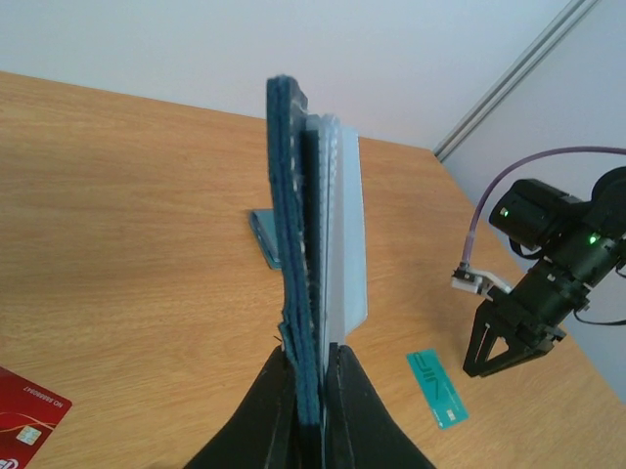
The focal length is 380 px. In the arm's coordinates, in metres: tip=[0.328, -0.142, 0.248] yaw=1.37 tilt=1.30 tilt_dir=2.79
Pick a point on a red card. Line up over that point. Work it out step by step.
Red card: at (31, 410)
Where the gripper would land: below the picture
Offset right in the picture ~ -0.083 m
Offset up in the picture ~ 0.051 m
Picture right, in the arm's axes = (cos(yaw), sin(yaw)) = (cos(1.37), sin(1.37)) = (0.199, 0.980)
Picture up, in the arm's axes = (-sin(yaw), cos(yaw)) = (-0.980, 0.199)
Move = offset right * picture right + offset up * picture up = -0.083 * (0.199, 0.980) + 0.051 * (-0.980, 0.199) = (-0.066, -0.071) m
Target = tip + move = (0.328, -0.142) + (-0.066, -0.071) = (0.262, -0.213) m
Length of the move = sqrt((-0.066)**2 + (-0.071)**2) = 0.097 m
Lined up already (within 0.02 m)? 0.097 >= 0.02, so no
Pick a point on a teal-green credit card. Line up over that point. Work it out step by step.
Teal-green credit card: at (448, 410)
Where the gripper would land: below the picture
Offset right in the picture ~ 0.298 m
Offset up in the picture ~ 0.125 m
Picture right, in the arm's axes = (cos(yaw), sin(yaw)) = (cos(1.37), sin(1.37)) = (0.199, 0.980)
Picture up, in the arm's axes = (-sin(yaw), cos(yaw)) = (-0.980, 0.199)
Move = offset right * picture right + offset up * picture up = 0.298 * (0.199, 0.980) + 0.125 * (-0.980, 0.199) = (-0.063, 0.317) m
Target = tip + move = (0.328, -0.142) + (-0.063, 0.317) = (0.265, 0.175) m
Length of the move = sqrt((-0.063)**2 + 0.317**2) = 0.323 m
Lined up already (within 0.02 m)? 0.323 >= 0.02, so no
